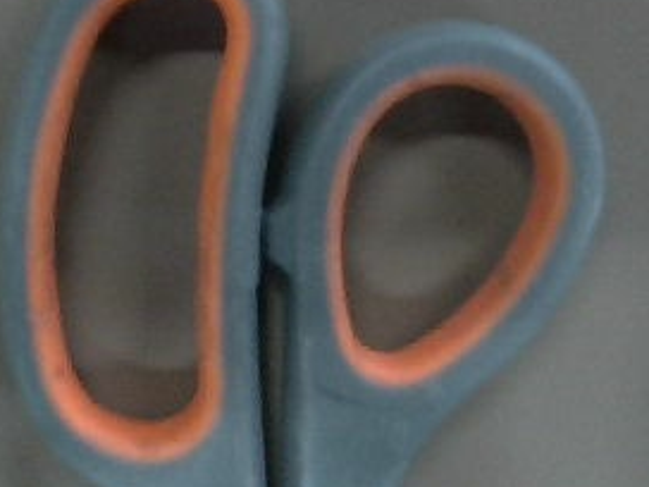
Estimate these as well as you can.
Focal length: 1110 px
**How far is the spot at pixel (239, 175) to the spot at pixel (621, 390)? (in centimeters)**
They're about 6.4cm apart.

**Give me the depth of the spot at pixel (504, 156). (in centimeters)**
I'd estimate 15.4cm.

**How far apart, point to point, are the spot at pixel (447, 15) and the spot at pixel (504, 156)? (in centimeters)**
About 2.1cm, straight-line.

